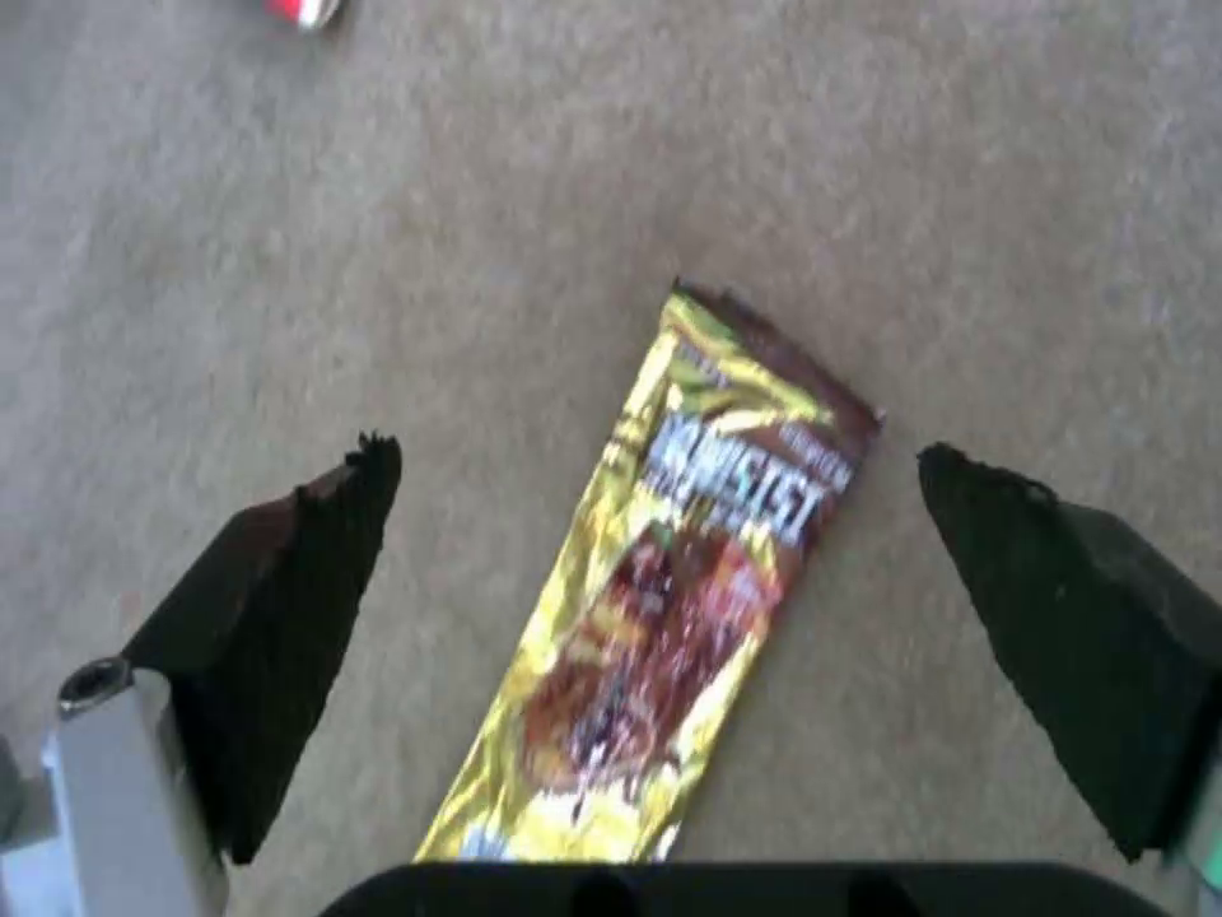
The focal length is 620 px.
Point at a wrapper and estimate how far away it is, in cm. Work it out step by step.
Position in the image: (661, 599)
Edge pixels: (554, 567), (755, 659)
Size in pixels = √((755 − 554)² + (659 − 567)²) = 221 px
Physical size ≈ 7.3 cm
Distance from the camera = focal length × physical size ÷ size in pixels = 620 × 7.3 ÷ 221 = 20.5 cm
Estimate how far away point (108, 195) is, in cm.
31.3
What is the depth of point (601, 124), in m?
0.244
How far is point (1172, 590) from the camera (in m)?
0.077
